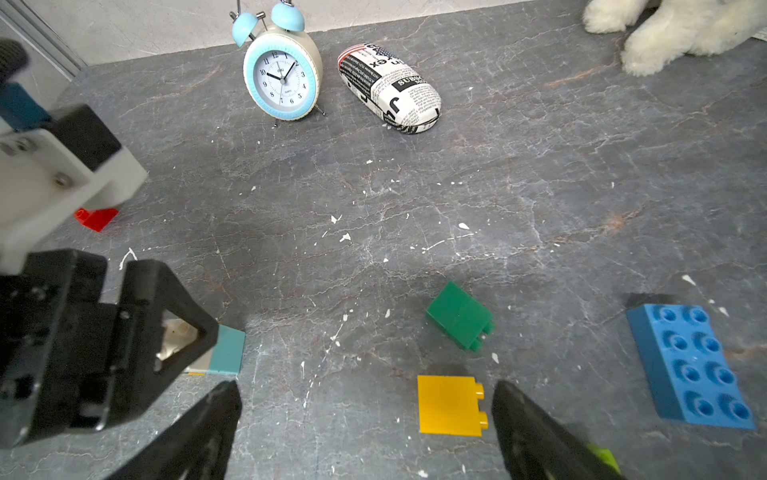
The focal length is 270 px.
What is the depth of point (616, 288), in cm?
20.3
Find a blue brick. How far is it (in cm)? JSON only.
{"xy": [685, 387], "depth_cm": 15.7}
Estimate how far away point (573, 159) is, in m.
0.256
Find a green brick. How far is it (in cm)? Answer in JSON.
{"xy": [459, 314], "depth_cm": 20.1}
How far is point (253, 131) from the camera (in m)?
0.354
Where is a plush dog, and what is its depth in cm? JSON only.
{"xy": [688, 34], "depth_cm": 25.4}
